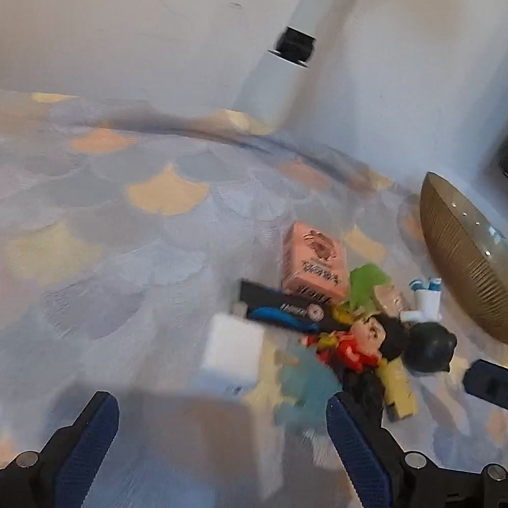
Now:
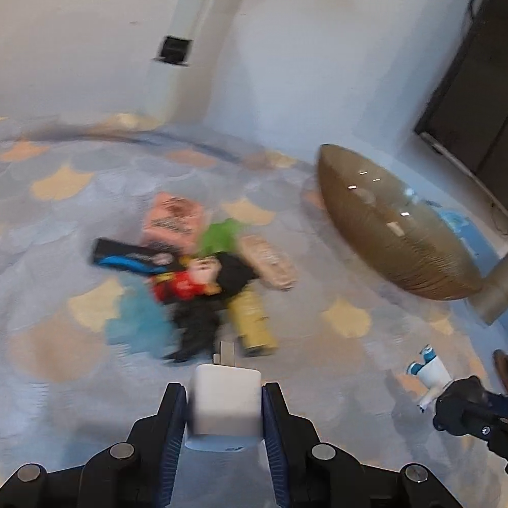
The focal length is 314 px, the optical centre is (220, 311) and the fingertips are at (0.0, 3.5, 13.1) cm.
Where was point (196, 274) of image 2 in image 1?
[367, 343]
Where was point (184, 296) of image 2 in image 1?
[357, 369]
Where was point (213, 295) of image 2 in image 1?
[381, 365]
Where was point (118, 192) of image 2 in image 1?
[246, 214]
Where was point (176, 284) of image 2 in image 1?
[344, 351]
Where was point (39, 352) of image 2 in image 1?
[200, 447]
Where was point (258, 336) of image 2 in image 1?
[406, 402]
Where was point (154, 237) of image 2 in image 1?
[304, 284]
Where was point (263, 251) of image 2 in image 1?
[396, 301]
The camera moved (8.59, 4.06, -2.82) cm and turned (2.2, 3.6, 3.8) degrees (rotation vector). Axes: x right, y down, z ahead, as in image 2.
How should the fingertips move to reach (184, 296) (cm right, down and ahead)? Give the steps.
Match in image 1: (357, 369)
Lens distortion: significant, but it mostly cancels in the depth
With the camera's turn undone = (357, 369) rotated by (-2.2, -3.6, -3.8) degrees = (339, 371)
Disparity in x = 339 - 184 = 155 px
Pixels from centre = 339 - 220 = 119 px
Depth = (focal length * move right - pixels from centre * move ahead) / disparity = (314 * 8.59 - 119 * (-2.82)) / 155 = (2697.26 - (-335.58)) / 155 = 3032.84 / 155 = 19.6 cm
Right of the camera = (x - centre x) * depth / focal length = (184 - 220) * 19.6 / 314 = -2.2 cm
Down from the camera = (y - centre y) * depth / focal length = (296 - 311) * 19.6 / 314 = -0.9 cm
From the fingertips = (right, down, depth) - fingertips = (-2.2, -0.9, 19.6) - (0.0, 3.5, 13.1) = (-2.2, -4.4, 6.5) cm
Would closing now pinch that exact spot? no
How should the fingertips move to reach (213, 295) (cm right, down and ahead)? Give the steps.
Match in image 1: (381, 365)
Lens distortion: too large to triangulate
Depth: about 19.1 cm
Right of the camera = (x - centre x) * depth / focal length = (213 - 220) * 19.1 / 314 = -0.4 cm
Down from the camera = (y - centre y) * depth / focal length = (295 - 311) * 19.1 / 314 = -1.0 cm
From the fingertips = (right, down, depth) - fingertips = (-0.4, -1.0, 19.1) - (0.0, 3.5, 13.1) = (-0.4, -4.5, 6.0) cm
Would closing now pinch that exact spot? no
